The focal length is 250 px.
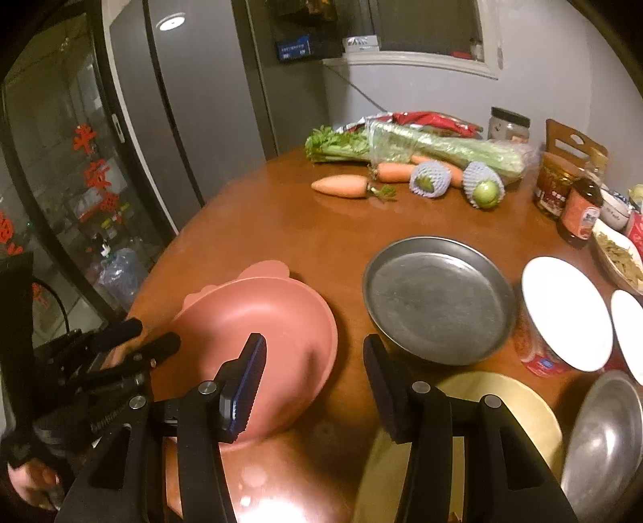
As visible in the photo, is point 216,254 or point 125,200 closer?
point 216,254

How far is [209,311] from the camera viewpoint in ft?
0.67

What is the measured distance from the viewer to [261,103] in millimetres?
700

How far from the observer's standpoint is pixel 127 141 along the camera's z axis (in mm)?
1003

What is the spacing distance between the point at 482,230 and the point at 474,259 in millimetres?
85

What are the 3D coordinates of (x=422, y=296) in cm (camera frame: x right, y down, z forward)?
(9.3, 1.9, 20.6)

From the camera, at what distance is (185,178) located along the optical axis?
1069 mm

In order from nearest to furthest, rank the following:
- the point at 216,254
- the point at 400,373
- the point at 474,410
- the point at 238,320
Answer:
1. the point at 474,410
2. the point at 400,373
3. the point at 238,320
4. the point at 216,254

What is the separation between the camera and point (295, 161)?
479 mm

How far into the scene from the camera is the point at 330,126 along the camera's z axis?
1.25 metres

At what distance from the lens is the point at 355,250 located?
26.2 cm

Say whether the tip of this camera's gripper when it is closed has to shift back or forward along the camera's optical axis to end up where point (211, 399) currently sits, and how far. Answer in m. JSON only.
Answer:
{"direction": "back", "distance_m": 0.062}

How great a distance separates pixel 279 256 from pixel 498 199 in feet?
1.01

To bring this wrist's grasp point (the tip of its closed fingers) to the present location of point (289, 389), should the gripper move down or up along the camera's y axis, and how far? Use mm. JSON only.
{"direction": "down", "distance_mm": 43}

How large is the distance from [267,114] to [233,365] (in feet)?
3.02

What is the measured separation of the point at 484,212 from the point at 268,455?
0.38 m

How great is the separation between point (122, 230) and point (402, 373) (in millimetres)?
1774

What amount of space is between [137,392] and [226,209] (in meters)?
0.32

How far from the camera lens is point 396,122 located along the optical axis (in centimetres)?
36.4

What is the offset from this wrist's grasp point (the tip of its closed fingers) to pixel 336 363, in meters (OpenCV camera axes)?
(0.014, 0.029, 0.050)

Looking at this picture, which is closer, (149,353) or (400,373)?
(400,373)

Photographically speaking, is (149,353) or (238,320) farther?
(238,320)

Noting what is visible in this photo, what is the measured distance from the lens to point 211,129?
2.609 ft

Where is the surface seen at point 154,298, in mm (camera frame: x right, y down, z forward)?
(-195, 28, 250)

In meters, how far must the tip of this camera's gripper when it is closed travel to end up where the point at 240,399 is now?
0.06

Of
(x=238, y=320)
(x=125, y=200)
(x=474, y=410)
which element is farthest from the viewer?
(x=125, y=200)

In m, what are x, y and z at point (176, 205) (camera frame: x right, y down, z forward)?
(-0.846, -0.419, 1.280)
